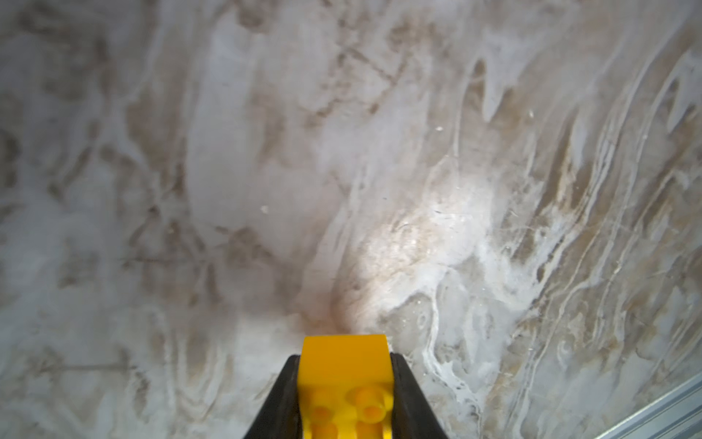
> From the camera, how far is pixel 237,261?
10.3 centimeters
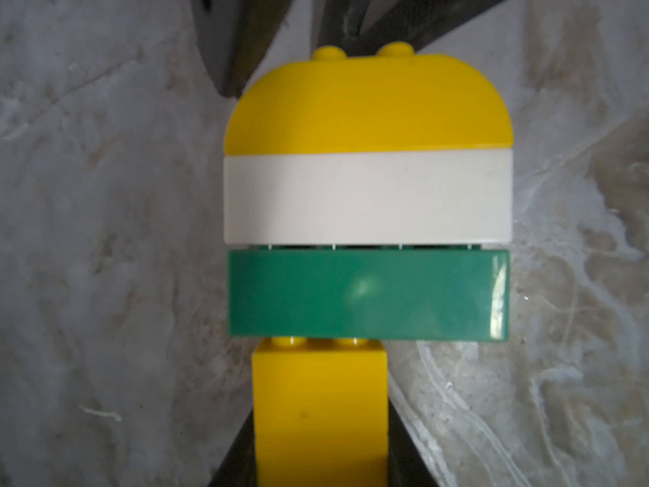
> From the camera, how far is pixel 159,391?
10.0 centimeters
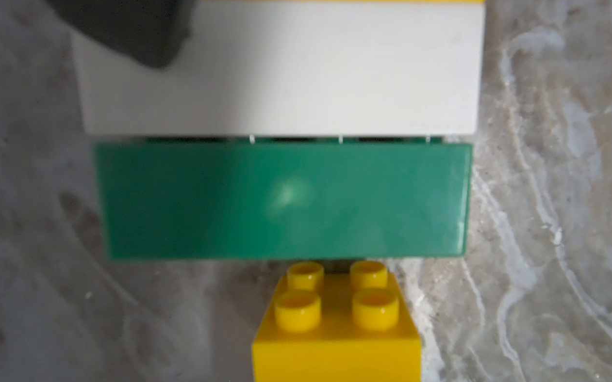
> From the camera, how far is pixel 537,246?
8.6 centimeters
